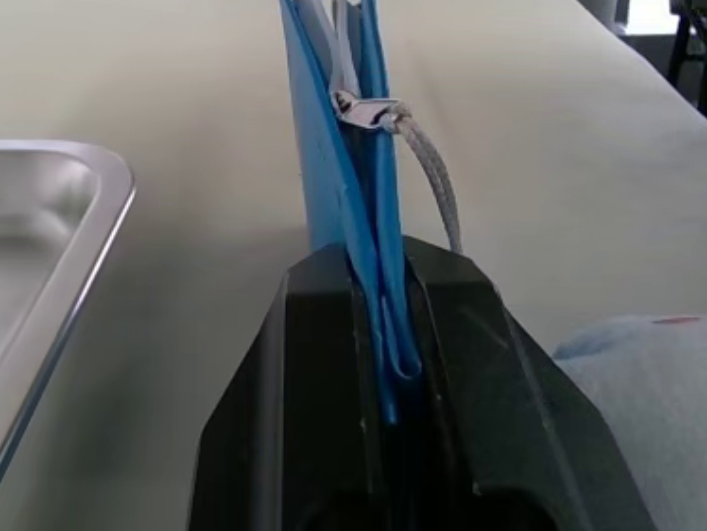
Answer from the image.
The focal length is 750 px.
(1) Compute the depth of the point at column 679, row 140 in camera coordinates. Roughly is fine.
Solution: around 12 inches
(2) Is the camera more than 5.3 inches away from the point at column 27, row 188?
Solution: yes
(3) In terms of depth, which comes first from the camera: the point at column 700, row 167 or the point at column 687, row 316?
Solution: the point at column 687, row 316
